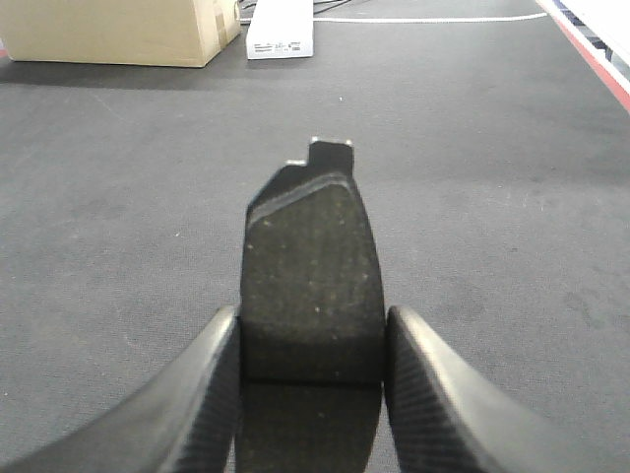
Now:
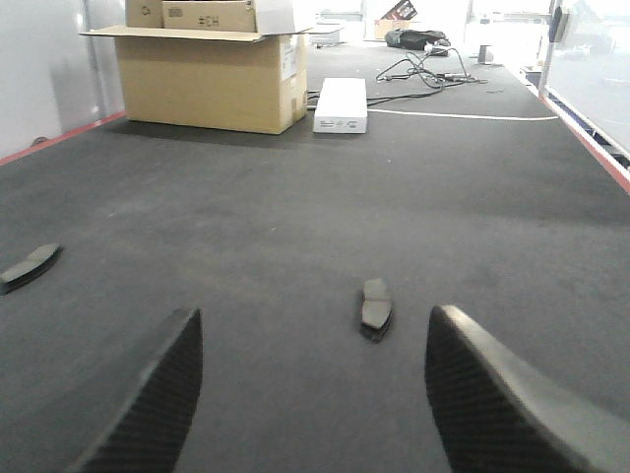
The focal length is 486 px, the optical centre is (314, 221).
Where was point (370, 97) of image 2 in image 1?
[319, 1]
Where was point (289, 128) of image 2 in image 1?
[217, 56]
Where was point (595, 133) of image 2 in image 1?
[593, 35]
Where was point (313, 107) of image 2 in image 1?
[248, 21]
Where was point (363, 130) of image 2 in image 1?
[310, 52]
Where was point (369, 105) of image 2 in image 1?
[318, 13]
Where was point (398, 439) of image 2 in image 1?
out of view
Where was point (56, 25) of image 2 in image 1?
out of view
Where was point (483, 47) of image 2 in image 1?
out of view
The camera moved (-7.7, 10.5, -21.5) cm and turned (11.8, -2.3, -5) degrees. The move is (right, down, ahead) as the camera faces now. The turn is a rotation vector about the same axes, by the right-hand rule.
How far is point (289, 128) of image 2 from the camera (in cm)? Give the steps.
Same point in image 1: (217, 56)
Lens distortion: small
With the camera's turn undone = (217, 56) rotated by (-11.8, 2.3, 5) degrees = (251, 156)
Parallax in x = 251 - 289 = -38 px
Pixels from centre = 251 - 314 = -63 px
Depth = (focal length * move right - pixels from centre * move ahead) / parallax = (486 * (-7.7) - (-63) * (-21.5)) / (-38) = (-3742.2 - 1354.5) / (-38) = -5096.7 / (-38) = 134.1 cm
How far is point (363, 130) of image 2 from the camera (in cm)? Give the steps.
Same point in image 1: (310, 52)
Lens distortion: small
With the camera's turn undone = (310, 52) rotated by (-11.8, 2.3, 5) degrees = (339, 159)
Parallax in y = 159 - 130 = 29 px
Pixels from centre = 159 - 221 = -62 px
Depth = (focal length * move down - pixels from centre * move ahead) / parallax = (486 * 10.5 - (-62) * (-21.5)) / 29 = (5103 - 1333) / 29 = 3770 / 29 = 130.0 cm
